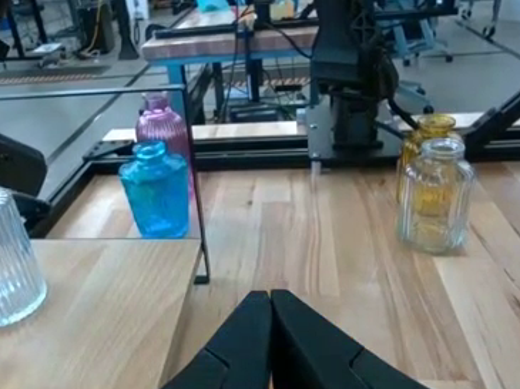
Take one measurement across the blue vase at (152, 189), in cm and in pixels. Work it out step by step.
Actual size ≈ 6.4 cm
Edges: (124, 189), (187, 189)
Size in the image = 187 - 124 = 63 px
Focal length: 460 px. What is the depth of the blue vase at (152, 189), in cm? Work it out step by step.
Depth = focal length × actual size / size in the image = 460 × 6.4 / 63 = 46.7 cm
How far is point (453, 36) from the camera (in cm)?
434.9
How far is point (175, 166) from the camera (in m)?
0.468
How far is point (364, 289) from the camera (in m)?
0.400
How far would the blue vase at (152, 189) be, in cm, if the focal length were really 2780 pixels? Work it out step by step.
Depth = focal length × actual size / size in the image = 2780 × 6.4 / 63 = 282.4 cm
